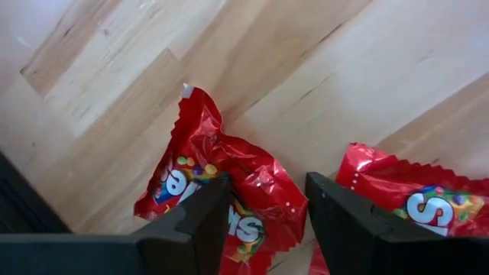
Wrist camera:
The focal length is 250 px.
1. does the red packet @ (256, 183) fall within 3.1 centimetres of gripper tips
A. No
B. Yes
B
